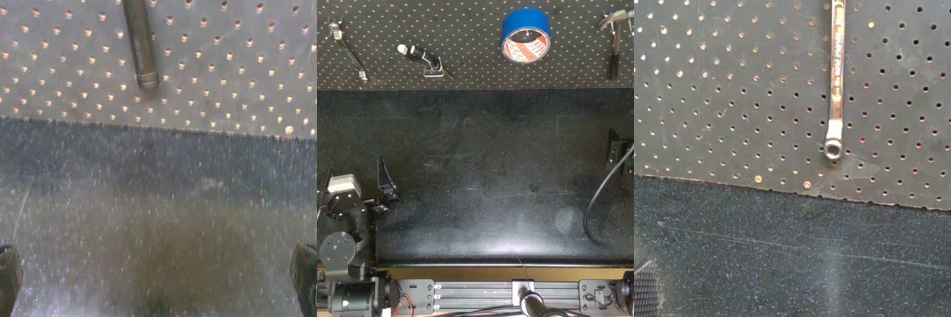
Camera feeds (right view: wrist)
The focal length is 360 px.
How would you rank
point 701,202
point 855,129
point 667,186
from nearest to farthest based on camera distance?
point 855,129, point 701,202, point 667,186

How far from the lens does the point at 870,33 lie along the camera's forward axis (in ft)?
0.99

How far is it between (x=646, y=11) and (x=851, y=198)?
269 mm

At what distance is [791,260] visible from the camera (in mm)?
302

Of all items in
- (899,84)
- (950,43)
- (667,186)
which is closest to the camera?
(950,43)

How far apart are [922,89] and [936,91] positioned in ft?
0.04

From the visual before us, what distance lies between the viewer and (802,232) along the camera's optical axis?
0.33m

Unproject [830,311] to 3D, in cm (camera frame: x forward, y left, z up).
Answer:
(25.9, -2.8, -11.1)

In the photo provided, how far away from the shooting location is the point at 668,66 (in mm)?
361

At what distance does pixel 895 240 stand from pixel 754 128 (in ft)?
0.57

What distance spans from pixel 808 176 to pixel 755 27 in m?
0.15

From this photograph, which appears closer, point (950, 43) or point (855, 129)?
point (950, 43)

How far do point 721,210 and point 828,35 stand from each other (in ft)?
0.64

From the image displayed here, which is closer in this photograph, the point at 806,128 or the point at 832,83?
the point at 832,83

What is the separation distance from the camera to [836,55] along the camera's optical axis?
12.06 inches

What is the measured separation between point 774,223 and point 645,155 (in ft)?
0.57

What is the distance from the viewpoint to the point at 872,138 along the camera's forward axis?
334 millimetres

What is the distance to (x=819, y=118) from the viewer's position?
340 mm

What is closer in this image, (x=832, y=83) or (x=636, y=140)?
(x=832, y=83)

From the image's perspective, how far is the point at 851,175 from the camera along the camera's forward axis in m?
0.35

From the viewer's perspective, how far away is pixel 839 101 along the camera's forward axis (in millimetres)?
323

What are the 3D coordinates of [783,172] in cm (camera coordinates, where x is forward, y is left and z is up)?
(37.2, 0.9, -1.4)

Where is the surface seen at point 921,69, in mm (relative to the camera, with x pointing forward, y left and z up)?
(300, -113, 78)
